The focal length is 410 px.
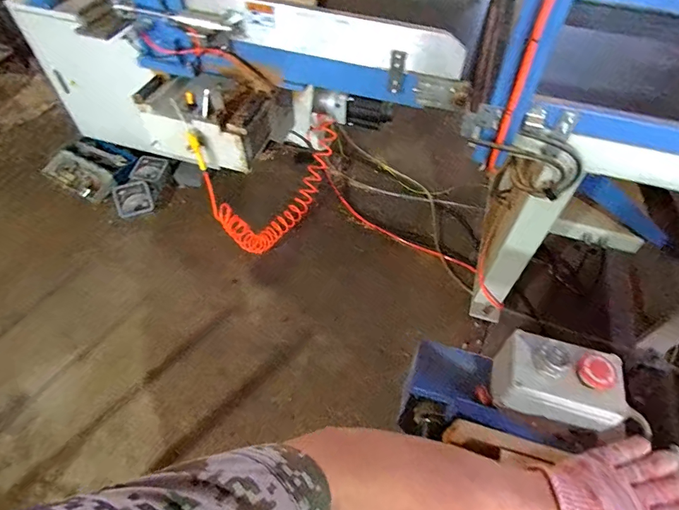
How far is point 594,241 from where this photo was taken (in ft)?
5.146

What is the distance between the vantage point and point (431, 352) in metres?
0.598

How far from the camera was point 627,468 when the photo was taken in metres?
0.439

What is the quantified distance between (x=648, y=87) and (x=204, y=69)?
4.943 ft

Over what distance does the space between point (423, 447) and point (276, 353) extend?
126.7 cm

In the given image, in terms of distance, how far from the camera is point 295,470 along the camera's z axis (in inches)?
11.57

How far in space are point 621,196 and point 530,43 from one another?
38.82 inches

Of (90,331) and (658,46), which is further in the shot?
(90,331)

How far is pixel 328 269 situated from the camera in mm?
1686

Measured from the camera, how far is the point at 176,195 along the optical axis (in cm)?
198.9

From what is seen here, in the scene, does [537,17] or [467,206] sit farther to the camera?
[467,206]

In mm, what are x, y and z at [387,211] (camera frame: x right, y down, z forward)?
(248, -223, 2086)

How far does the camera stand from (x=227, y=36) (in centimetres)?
117.1

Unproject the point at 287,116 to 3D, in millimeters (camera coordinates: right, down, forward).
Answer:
(-190, -514, 1529)

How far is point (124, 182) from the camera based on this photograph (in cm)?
194.0

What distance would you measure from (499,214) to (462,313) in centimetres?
43.3

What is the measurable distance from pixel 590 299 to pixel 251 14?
1.585m

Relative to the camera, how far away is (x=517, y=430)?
51.3 centimetres

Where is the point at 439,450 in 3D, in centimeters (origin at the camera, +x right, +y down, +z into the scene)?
(9.1, 17.8, 37.1)

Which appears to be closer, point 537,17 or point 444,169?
point 537,17

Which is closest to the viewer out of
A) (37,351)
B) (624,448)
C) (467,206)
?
(624,448)

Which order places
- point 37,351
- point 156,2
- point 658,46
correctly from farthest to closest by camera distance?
point 37,351, point 658,46, point 156,2

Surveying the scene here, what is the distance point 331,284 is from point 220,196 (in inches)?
32.54
